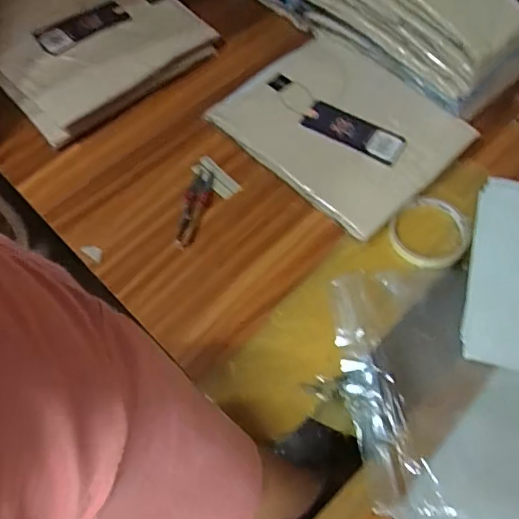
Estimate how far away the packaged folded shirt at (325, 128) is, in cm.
58.0
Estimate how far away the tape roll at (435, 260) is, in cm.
53.2
